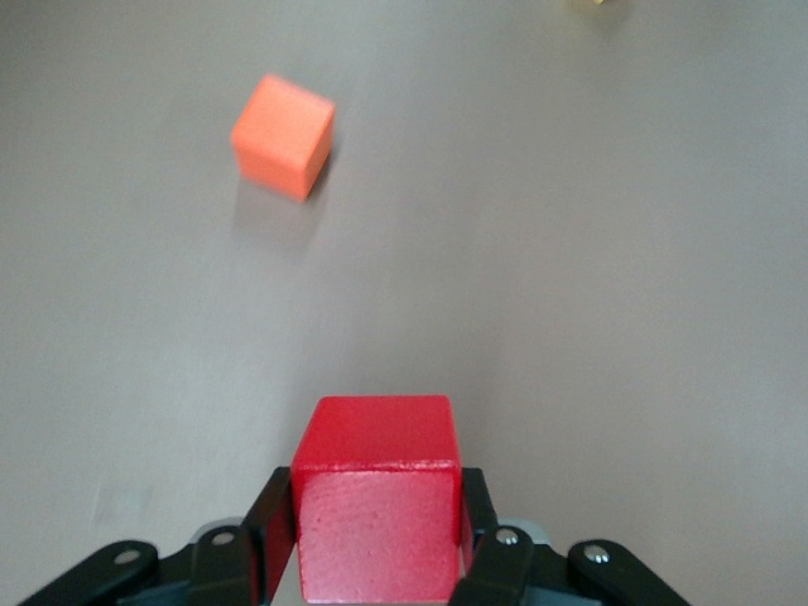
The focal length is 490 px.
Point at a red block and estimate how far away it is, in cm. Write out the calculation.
Location: (376, 504)
Endpoints: (293, 499), (461, 499)
Size in the image = 461 − 293 = 168 px
Real size ≈ 4.8 cm
Distance from the camera = focal length × real size / size in the image = 490 × 4.8 / 168 = 14.0 cm
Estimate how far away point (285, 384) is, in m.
0.314
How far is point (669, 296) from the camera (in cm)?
38.7
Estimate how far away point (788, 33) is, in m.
0.482
